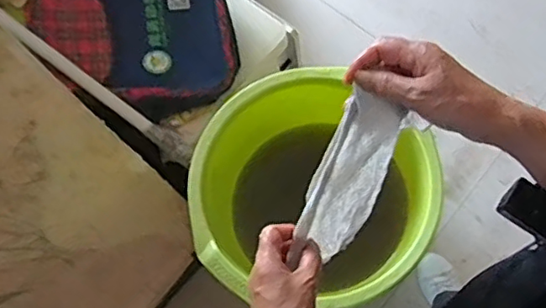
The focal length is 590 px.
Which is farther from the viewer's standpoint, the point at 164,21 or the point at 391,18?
the point at 391,18

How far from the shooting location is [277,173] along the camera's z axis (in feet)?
3.44

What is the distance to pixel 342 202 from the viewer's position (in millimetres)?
521

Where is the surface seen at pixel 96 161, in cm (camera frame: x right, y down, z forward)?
(-23.7, 1.1, 83.9)

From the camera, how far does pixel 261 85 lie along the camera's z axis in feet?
3.14

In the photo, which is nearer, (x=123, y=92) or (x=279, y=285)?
(x=279, y=285)

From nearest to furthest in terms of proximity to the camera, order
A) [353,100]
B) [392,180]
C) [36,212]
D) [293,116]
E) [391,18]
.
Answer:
[353,100], [36,212], [293,116], [392,180], [391,18]

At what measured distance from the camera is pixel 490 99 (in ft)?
1.36

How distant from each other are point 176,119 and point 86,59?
174 mm

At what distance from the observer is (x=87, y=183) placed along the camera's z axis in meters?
0.86

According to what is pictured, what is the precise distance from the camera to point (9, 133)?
26.22 inches

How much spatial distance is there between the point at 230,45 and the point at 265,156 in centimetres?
21.4

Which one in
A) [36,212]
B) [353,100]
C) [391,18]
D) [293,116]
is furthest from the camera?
[391,18]

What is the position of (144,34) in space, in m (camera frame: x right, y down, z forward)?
(-0.219, -0.205, 1.070)

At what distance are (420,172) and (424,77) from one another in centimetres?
53.7

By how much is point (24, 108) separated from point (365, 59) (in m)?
0.39

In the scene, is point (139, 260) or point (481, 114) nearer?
point (481, 114)

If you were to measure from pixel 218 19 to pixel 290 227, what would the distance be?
2.089ft

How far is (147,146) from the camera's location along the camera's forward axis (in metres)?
0.99

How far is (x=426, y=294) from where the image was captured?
1268mm

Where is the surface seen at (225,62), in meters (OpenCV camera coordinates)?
(-0.081, -0.161, 1.068)

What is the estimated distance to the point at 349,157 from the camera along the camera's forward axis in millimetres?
493

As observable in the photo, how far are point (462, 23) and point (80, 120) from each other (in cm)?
116.5
